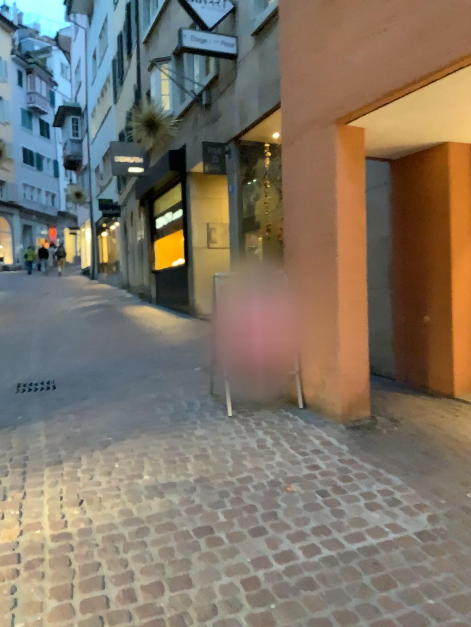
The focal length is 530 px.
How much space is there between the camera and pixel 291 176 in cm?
429

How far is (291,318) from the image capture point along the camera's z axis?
432cm

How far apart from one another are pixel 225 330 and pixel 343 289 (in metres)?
1.02

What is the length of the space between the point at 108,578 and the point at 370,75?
3.24m

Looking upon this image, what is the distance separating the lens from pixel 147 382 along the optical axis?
4992 millimetres

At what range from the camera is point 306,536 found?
2.38 metres

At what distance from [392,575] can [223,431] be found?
5.99 ft

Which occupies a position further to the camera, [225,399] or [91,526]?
[225,399]

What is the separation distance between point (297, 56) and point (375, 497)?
11.0ft

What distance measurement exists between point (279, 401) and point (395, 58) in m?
2.69

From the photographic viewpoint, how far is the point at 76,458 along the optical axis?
333 cm

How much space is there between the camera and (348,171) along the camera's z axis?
3.89m

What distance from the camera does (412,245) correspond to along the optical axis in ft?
15.6

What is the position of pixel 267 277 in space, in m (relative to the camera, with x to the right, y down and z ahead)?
(0.28, -0.25, 4.43)

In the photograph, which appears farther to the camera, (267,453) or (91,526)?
(267,453)

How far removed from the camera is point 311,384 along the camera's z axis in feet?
13.6

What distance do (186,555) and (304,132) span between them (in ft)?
10.3

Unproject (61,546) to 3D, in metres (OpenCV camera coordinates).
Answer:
(-0.77, 1.07, 2.35)

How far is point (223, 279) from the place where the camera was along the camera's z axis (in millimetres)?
4391

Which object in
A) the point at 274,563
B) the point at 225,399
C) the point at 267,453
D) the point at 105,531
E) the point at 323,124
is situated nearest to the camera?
the point at 274,563

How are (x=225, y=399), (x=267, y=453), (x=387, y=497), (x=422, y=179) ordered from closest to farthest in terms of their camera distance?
(x=387, y=497)
(x=267, y=453)
(x=225, y=399)
(x=422, y=179)

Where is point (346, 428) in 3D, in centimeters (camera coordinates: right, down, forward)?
(80, 88, 376)
